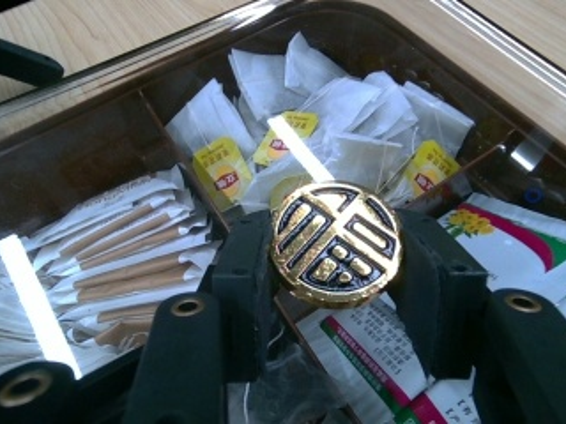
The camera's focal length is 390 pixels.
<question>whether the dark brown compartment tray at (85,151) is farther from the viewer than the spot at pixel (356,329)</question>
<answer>Yes</answer>
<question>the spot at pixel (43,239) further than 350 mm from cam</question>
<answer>No</answer>
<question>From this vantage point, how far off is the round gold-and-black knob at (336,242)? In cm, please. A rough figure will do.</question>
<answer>It's roughly 9 cm from the lens.</answer>
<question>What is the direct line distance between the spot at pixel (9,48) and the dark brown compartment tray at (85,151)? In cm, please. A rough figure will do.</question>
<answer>12 cm</answer>
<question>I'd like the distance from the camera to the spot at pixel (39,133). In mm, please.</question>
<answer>About 182 mm from the camera.</answer>
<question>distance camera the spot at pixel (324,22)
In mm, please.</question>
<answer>Looks like 211 mm.</answer>
